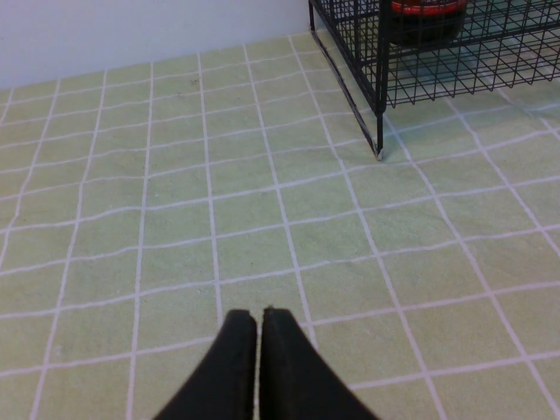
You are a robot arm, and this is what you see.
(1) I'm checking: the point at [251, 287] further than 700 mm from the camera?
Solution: no
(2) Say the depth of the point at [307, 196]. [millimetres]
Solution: 367 mm
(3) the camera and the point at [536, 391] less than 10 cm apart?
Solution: no
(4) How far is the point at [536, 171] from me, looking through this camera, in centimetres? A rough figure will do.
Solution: 36 cm
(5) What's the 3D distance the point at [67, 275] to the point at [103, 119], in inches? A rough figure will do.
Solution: 8 in
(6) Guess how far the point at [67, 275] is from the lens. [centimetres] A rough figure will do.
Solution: 33 cm
